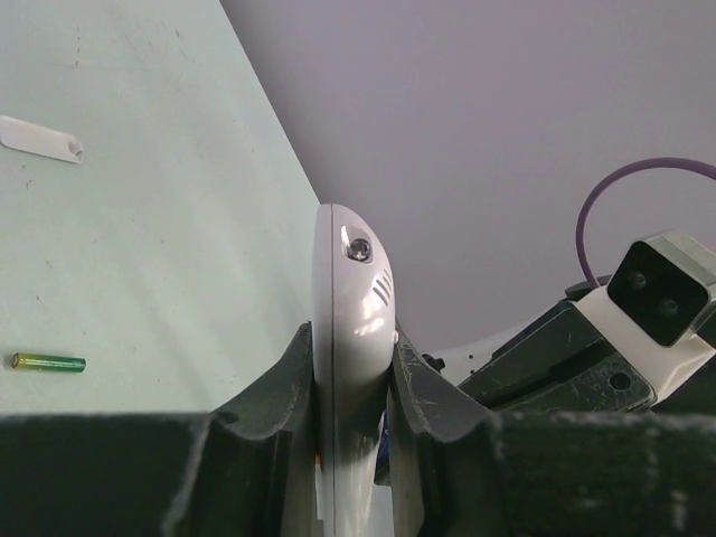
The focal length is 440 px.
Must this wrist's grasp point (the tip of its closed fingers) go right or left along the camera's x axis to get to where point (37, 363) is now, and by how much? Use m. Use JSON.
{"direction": "left", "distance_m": 0.214}

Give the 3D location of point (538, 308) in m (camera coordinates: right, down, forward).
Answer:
(0.321, 0.066, 0.791)

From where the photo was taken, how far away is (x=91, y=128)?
15.78 inches

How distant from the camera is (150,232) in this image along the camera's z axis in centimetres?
41.8

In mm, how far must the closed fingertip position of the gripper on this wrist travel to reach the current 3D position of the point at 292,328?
432

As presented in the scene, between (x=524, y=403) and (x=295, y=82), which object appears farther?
(x=295, y=82)

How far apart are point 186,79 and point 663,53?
2.186ft

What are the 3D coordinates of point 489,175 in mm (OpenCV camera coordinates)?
(219, -166, 749)

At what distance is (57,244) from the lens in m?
0.334

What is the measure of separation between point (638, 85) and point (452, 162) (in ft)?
0.959

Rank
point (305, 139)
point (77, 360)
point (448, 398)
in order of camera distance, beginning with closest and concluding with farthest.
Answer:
point (448, 398) → point (77, 360) → point (305, 139)

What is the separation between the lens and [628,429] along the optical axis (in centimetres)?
3.5

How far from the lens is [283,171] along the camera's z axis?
0.703 meters

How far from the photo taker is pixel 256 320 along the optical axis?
51.2cm

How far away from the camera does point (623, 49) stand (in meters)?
0.635

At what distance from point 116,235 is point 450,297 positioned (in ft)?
1.989

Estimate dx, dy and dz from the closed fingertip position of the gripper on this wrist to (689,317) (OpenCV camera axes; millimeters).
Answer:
(147, 2, 42)

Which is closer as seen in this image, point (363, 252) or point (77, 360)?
point (363, 252)

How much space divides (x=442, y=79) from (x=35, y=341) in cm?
66.8

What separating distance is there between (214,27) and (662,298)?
2.360ft

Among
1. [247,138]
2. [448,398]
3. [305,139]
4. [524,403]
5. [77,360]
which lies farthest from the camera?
[305,139]

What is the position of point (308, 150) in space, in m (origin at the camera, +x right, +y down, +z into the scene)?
(-0.102, -0.232, 0.832)

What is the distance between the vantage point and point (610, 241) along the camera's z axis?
0.724 m

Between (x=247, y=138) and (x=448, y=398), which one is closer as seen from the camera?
(x=448, y=398)

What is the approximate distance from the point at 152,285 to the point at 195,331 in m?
0.060

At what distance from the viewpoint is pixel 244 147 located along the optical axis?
0.626 m

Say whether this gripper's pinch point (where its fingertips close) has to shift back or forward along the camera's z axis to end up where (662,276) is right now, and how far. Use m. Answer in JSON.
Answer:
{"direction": "forward", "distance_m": 0.048}
